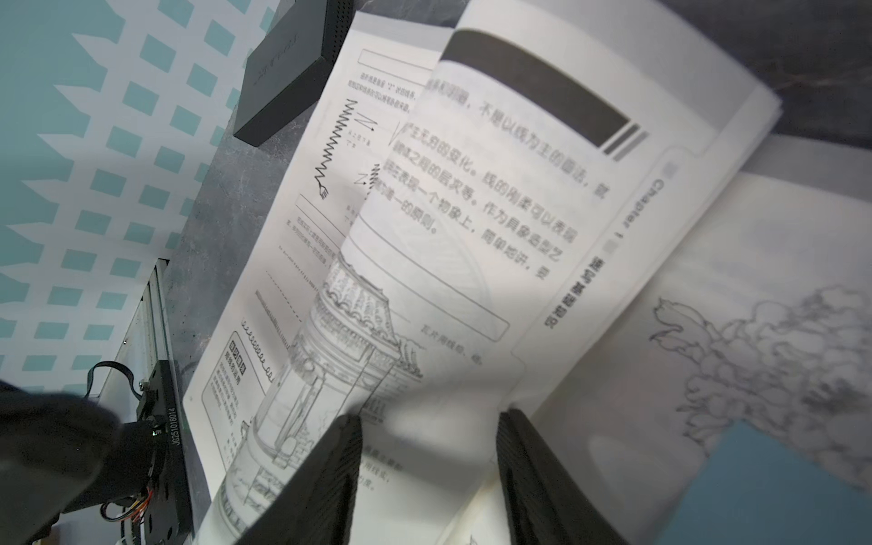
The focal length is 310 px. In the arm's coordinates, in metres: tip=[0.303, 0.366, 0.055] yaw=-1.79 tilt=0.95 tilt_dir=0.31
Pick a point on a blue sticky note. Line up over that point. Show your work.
Blue sticky note: at (778, 491)
Going straight down, the gripper lands at: (455, 432)
Error right in the picture ≈ 0.081 m
Error up in the picture ≈ -0.009 m
Picture right, in the arm's axes = (cos(yaw), sin(yaw)) = (cos(-1.79), sin(-1.79)) = (-0.217, -0.976)
Picture up, in the arm's axes = (-sin(yaw), cos(yaw)) = (0.976, -0.217)
Move = error right × picture right + error up × picture up = 0.081 × (-0.217, -0.976) + (-0.009) × (0.976, -0.217) = (-0.026, -0.077) m
Target = tip + move = (0.303, 0.366) + (-0.026, -0.077) = (0.277, 0.289) m
Distance to move = √((-0.026)² + (-0.077)²) = 0.081 m
Lined up before the move (within 0.02 m)? 0.081 ≥ 0.02, so no
